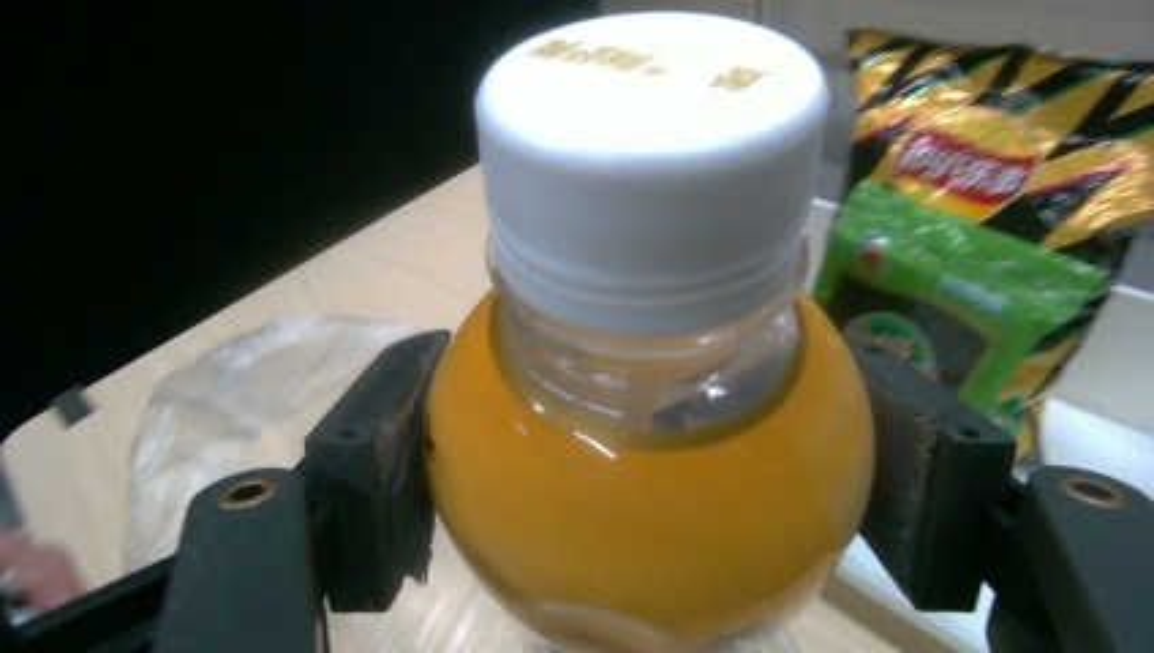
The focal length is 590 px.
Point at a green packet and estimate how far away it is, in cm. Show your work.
Location: (940, 289)
Endpoints: (833, 230), (1063, 353)
Apparent size = √((1063 − 833)² + (353 − 230)²) = 261 px
Physical size ≈ 12.3 cm
Depth = focal length × physical size / apparent size = 590 × 12.3 / 261 = 27.8 cm
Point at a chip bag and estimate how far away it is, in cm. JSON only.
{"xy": [1000, 197], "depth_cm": 27.1}
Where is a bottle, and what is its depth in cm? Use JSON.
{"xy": [651, 436], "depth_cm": 6.3}
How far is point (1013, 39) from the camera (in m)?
1.296
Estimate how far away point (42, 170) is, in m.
0.876
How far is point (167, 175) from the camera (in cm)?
100.8
